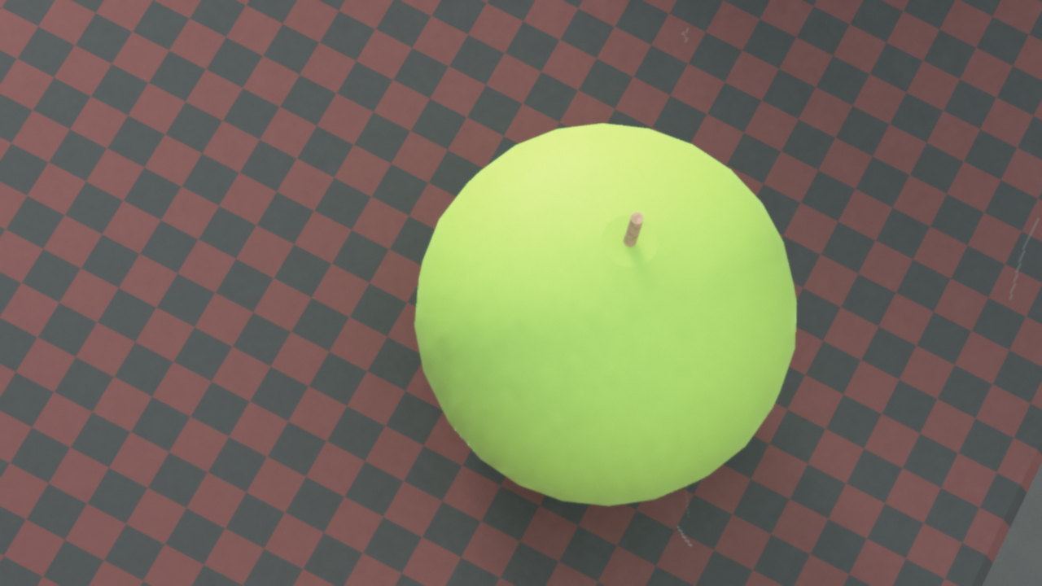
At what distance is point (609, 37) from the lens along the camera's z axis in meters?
0.792

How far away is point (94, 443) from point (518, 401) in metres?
0.093

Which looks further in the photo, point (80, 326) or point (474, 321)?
point (80, 326)

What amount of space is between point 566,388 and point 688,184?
4.6 centimetres

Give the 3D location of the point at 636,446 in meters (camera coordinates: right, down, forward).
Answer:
(0.021, 0.028, 0.703)

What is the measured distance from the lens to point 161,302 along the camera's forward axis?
75.6 cm

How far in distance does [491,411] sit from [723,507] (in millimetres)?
68

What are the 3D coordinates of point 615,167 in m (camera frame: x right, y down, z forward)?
(0.018, -0.023, 0.707)

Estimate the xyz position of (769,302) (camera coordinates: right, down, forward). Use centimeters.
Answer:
(4.6, 0.2, 70.9)

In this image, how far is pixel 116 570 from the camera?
28.85 inches

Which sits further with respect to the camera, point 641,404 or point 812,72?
point 812,72

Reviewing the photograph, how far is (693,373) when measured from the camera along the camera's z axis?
69.9cm

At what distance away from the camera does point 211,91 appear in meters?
0.777

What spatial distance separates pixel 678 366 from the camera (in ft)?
2.287

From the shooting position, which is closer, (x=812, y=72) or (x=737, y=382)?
(x=737, y=382)

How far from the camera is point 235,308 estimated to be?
758mm

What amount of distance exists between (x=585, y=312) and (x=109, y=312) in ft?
0.364

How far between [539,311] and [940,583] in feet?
0.362

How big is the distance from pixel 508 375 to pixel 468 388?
0.037 ft

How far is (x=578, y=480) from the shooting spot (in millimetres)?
711

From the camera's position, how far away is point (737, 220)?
27.93 inches
